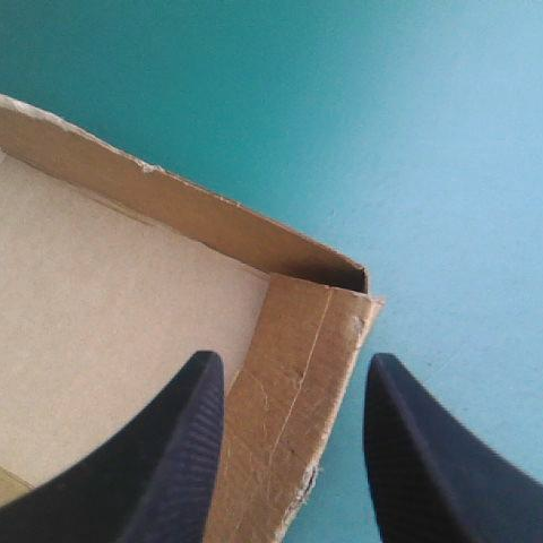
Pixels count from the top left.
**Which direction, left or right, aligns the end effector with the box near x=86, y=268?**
left

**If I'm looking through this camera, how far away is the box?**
13.6 inches

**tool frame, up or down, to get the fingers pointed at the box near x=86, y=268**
down

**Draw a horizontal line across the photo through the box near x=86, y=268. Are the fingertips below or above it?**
below

